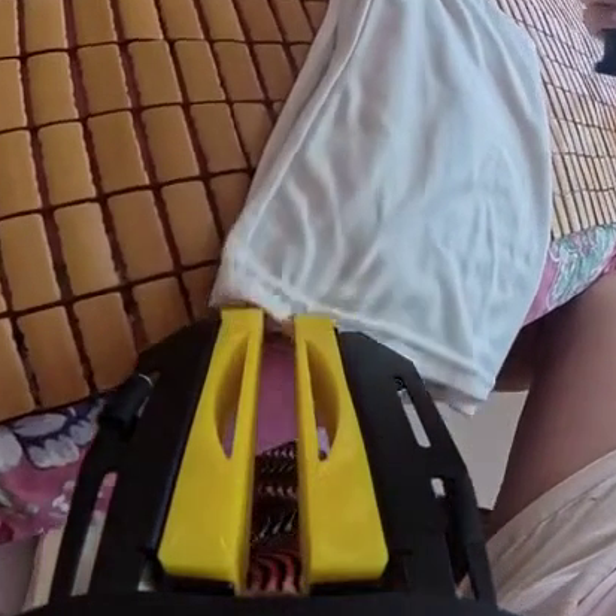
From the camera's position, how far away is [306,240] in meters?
0.189

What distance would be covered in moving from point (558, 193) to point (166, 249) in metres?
0.339

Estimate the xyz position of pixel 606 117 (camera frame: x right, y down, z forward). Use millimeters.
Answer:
(396, -250, 440)

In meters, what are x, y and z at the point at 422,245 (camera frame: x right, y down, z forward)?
(0.065, -0.035, 0.229)

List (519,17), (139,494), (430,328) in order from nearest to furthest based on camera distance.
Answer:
(139,494) < (430,328) < (519,17)

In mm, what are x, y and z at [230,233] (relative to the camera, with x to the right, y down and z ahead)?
(-32, -31, 172)

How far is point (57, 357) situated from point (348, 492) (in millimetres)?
122

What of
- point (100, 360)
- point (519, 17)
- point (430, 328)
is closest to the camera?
point (100, 360)

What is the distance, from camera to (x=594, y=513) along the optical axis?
232 mm

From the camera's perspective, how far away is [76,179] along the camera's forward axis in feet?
0.485

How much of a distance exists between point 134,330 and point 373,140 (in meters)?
0.158

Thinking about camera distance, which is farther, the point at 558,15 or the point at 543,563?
the point at 558,15

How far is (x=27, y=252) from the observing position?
0.447ft

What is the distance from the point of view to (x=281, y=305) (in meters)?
0.174

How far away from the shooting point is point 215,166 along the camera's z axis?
177mm

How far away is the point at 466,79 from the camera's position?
0.871 feet

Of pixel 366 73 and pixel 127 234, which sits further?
pixel 366 73

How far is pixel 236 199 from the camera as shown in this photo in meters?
0.181

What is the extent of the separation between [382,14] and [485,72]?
101mm

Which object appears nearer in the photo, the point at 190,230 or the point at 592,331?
the point at 190,230

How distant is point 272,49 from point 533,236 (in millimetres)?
226

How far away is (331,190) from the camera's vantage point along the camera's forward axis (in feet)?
0.661

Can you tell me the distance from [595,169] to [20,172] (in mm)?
514
